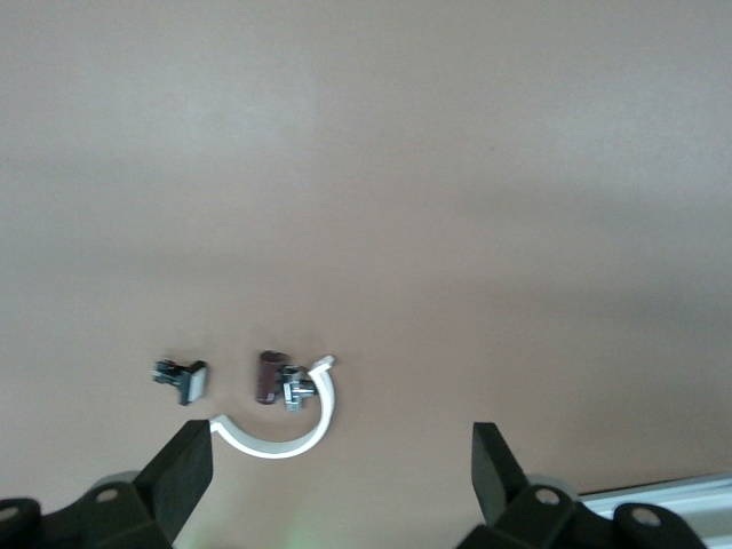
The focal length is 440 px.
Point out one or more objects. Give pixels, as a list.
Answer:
- white half-ring clamp [281, 448]

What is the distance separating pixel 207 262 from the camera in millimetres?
534

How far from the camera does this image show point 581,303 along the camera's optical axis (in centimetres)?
51.1

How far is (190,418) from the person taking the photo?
1.958 ft

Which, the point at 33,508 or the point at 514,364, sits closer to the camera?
the point at 33,508

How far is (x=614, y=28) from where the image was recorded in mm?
432

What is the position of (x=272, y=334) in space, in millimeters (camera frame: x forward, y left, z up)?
(553, 121, -69)

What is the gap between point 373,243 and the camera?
511 mm

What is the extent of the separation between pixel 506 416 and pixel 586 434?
0.10m

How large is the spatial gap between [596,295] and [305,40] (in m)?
0.42

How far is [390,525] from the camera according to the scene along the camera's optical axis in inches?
24.38

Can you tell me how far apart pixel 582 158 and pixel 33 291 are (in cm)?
67.9

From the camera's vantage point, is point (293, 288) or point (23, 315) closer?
point (293, 288)

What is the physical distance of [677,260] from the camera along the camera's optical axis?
489 millimetres

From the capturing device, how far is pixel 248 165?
0.50 meters

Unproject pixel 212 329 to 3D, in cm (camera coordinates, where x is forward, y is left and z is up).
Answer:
(55.8, 19.9, -6.4)

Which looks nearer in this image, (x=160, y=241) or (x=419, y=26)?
(x=419, y=26)

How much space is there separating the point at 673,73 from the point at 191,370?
62.7 centimetres
